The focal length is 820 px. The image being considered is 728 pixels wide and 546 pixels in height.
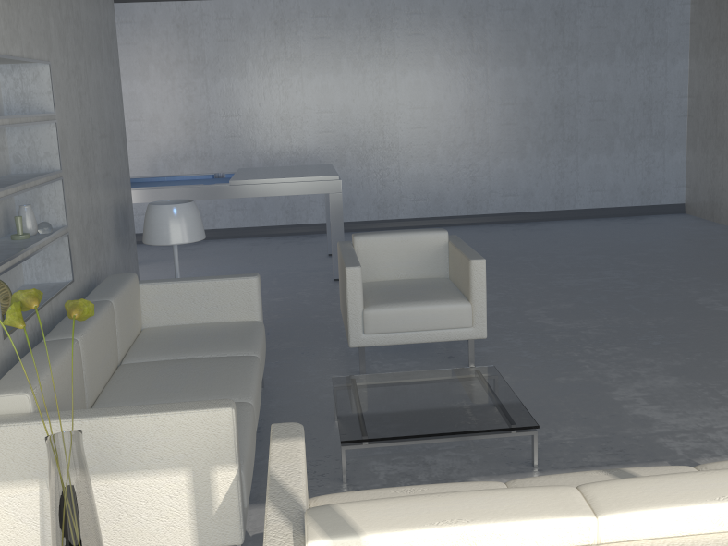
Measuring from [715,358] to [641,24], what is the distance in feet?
18.1

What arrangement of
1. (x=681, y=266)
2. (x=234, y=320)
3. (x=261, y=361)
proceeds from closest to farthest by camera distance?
1. (x=261, y=361)
2. (x=234, y=320)
3. (x=681, y=266)

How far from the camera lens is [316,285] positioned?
21.4 feet

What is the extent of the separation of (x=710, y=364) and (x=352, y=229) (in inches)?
202

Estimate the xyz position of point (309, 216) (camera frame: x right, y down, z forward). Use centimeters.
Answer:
(-59, -62, 892)

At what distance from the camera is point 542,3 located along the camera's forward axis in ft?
28.4

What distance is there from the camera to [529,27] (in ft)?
28.5

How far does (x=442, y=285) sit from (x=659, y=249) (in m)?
3.44

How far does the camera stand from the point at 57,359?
2734 mm

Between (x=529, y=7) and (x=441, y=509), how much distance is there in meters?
7.91

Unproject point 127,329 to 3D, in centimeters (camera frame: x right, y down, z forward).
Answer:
(-108, 26, 376)

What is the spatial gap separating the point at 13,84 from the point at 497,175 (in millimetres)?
6217

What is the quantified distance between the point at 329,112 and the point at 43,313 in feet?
18.9

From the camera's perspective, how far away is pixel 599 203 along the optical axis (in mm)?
9172

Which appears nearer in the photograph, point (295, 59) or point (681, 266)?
point (681, 266)

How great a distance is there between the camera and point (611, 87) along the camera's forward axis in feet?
29.2

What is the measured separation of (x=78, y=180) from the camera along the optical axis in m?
3.94

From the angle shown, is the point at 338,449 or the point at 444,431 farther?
the point at 338,449

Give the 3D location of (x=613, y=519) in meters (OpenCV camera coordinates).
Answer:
(0.49, 0.48, 1.62)

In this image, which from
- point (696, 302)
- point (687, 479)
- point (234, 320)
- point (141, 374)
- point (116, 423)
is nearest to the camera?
point (687, 479)

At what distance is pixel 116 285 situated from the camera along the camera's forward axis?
3.80 m

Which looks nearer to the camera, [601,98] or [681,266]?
[681,266]

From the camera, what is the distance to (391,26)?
28.1 feet
